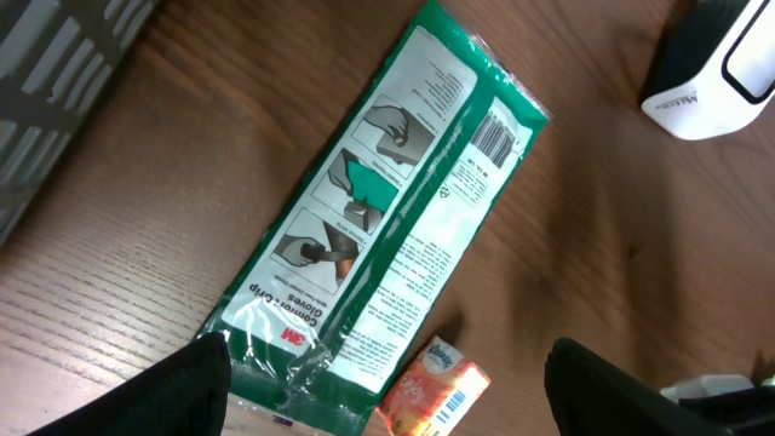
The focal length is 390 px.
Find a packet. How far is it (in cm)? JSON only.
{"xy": [329, 297], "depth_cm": 26.7}
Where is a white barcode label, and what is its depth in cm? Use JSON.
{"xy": [493, 139], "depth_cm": 30.7}
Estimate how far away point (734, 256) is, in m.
0.465
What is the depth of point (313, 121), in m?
0.267
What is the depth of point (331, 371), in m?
0.275
